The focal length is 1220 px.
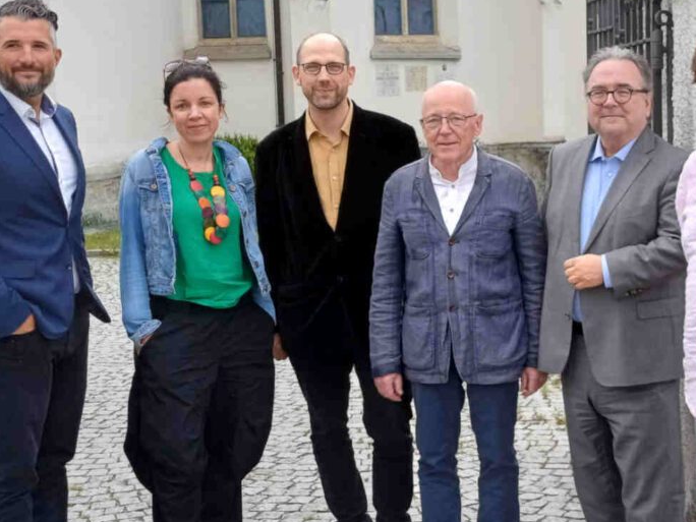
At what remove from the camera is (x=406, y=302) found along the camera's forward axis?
14.1 ft

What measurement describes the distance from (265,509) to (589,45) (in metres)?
3.10

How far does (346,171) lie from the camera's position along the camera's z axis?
4534 mm

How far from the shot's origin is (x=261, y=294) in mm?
4477

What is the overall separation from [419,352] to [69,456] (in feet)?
4.44

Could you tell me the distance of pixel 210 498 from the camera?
15.4 feet

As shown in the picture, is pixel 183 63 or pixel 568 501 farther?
pixel 568 501

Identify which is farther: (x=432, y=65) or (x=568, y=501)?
(x=432, y=65)

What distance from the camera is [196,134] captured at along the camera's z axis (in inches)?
170

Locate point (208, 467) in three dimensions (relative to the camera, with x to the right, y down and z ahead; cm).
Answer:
(-52, 78, 466)

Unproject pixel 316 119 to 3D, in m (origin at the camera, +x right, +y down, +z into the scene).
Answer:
(-0.11, -0.52, 4.51)

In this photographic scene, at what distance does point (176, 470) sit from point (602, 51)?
209cm

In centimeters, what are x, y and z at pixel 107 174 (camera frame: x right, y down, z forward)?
(-356, -129, 1852)

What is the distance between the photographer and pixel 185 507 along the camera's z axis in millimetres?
4437

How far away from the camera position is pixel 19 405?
415cm

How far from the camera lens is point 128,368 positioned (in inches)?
349

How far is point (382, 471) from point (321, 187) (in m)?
1.11

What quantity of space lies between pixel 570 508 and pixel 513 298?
63.5 inches

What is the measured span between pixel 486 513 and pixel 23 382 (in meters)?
1.65

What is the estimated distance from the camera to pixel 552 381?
8.18 m

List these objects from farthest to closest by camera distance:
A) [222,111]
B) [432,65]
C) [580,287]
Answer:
[432,65] > [222,111] > [580,287]

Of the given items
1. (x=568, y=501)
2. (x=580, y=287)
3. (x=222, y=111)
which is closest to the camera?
(x=580, y=287)
